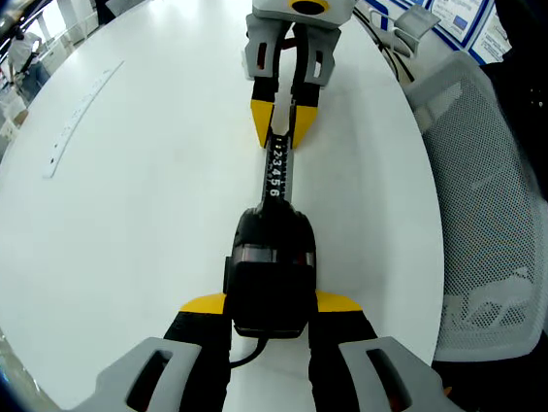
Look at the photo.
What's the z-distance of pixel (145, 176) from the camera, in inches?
7.7 in.
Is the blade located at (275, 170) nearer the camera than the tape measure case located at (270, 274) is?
No.
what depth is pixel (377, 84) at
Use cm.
27.8 cm.
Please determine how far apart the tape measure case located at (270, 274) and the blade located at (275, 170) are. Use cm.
12.6 cm.
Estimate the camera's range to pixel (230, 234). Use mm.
183 mm.
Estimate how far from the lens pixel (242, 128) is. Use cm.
22.2 cm.
